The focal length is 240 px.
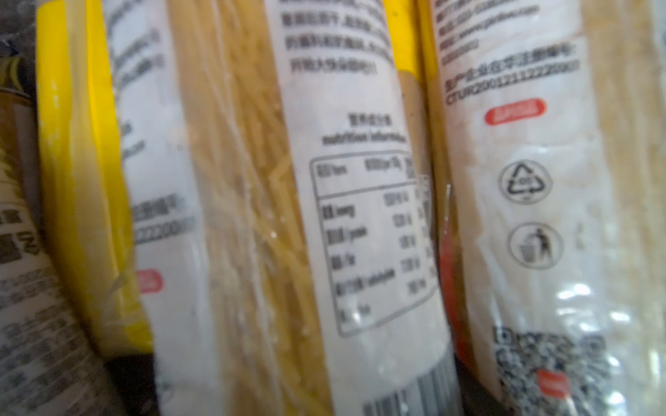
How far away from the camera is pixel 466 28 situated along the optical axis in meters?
0.067

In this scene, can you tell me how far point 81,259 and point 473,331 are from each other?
12.3cm

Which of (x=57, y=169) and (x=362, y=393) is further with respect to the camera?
(x=57, y=169)

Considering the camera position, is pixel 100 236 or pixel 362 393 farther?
pixel 100 236

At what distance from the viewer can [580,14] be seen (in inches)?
2.34

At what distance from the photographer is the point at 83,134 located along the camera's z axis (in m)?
0.076

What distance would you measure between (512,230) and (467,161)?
0.020 m

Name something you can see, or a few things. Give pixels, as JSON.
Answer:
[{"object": "pack", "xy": [289, 216]}]

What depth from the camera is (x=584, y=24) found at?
0.059 metres

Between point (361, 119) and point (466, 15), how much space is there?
50 mm

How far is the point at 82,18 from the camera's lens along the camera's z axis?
0.077 meters

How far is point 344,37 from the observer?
5.0 cm

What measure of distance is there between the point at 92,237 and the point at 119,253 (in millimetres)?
10

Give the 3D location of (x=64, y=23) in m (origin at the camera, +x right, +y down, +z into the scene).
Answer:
(-0.092, -0.059, 0.077)

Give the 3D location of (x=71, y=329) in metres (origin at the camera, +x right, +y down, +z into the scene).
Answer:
(-0.083, 0.036, 0.074)

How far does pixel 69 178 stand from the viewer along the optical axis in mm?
76

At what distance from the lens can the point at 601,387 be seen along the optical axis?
56 millimetres
